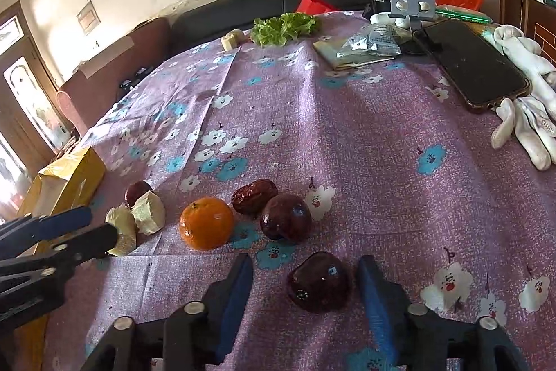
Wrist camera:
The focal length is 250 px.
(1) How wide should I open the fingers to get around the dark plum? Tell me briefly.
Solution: Probably around 29 millimeters.
